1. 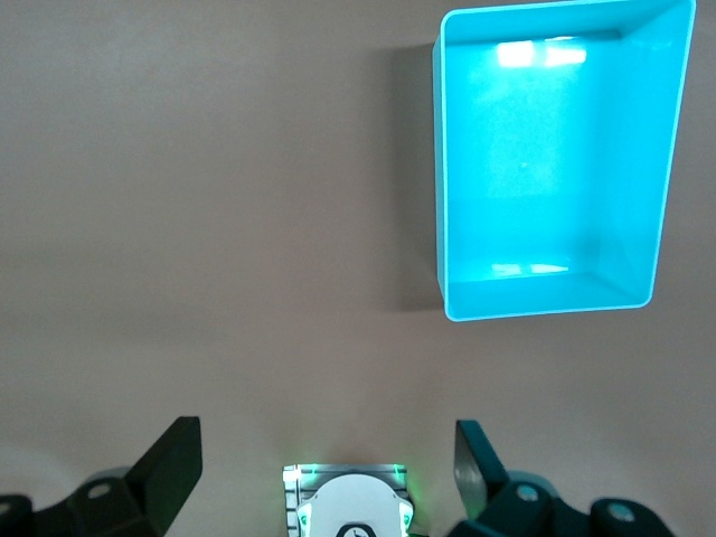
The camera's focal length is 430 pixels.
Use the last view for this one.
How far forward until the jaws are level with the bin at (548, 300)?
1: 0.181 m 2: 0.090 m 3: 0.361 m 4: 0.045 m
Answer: 3
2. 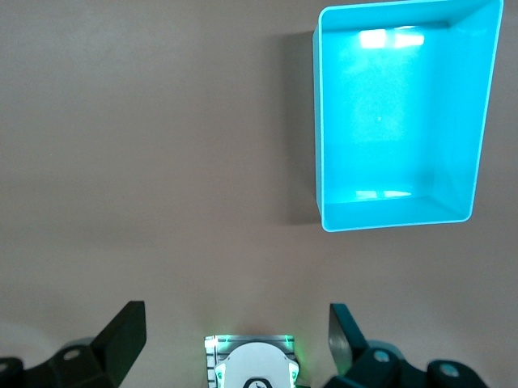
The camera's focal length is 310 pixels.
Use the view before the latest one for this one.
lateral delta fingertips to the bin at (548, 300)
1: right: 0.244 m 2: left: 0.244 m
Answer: 1
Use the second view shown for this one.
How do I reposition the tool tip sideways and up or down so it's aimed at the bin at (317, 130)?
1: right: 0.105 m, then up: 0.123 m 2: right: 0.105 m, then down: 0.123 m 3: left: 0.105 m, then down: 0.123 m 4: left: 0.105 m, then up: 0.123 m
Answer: 1
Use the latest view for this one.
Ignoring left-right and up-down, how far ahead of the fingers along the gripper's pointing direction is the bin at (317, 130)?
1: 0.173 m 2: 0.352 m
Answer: 2
